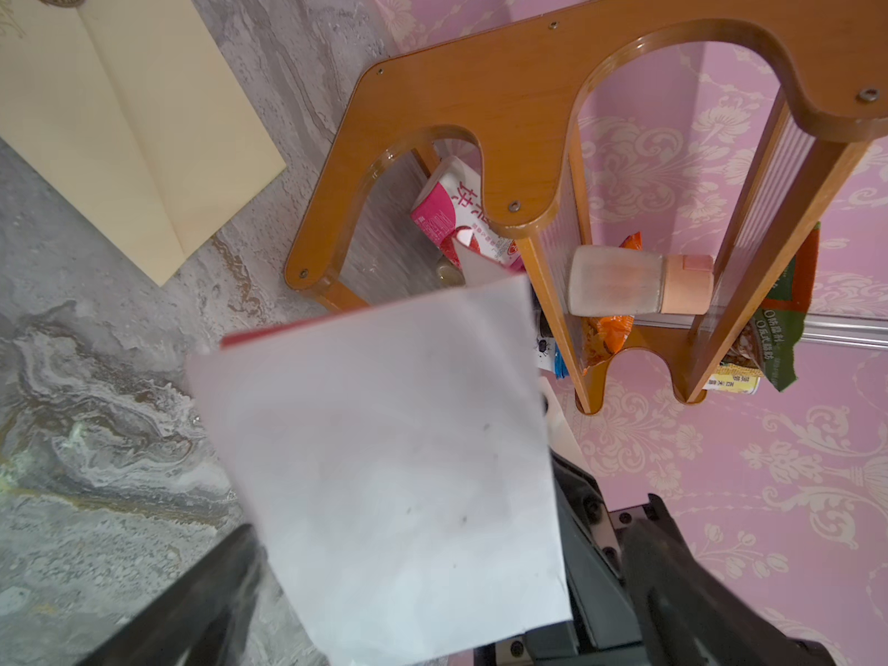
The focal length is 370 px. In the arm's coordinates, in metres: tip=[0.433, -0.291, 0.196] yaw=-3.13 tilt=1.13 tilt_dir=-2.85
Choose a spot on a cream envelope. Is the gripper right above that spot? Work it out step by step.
Cream envelope: at (106, 89)
Where the gripper would land: (409, 524)
Offset right in the image: about 0.023 m, ignoring height (the point only appears left of the landing spot because of the viewpoint)
Offset up in the image: about 0.131 m
Image right, in the arm's axes = (cos(yaw), sin(yaw)) = (cos(-3.13), sin(-3.13)) = (-1.000, -0.012)
Image up, in the arm's axes = (-sin(yaw), cos(yaw)) = (0.012, -1.000)
Move = offset right * image right + offset up * image up = 0.023 * (-1.000, -0.012) + 0.131 * (0.012, -1.000) = (-0.021, -0.131) m
New position = tip + move = (0.433, -0.291) + (-0.021, -0.131) = (0.412, -0.422) m
Length of the move = sqrt((-0.021)^2 + (-0.131)^2) = 0.133 m
Lined up (within 0.02 m)? 0.133 >= 0.02, so no
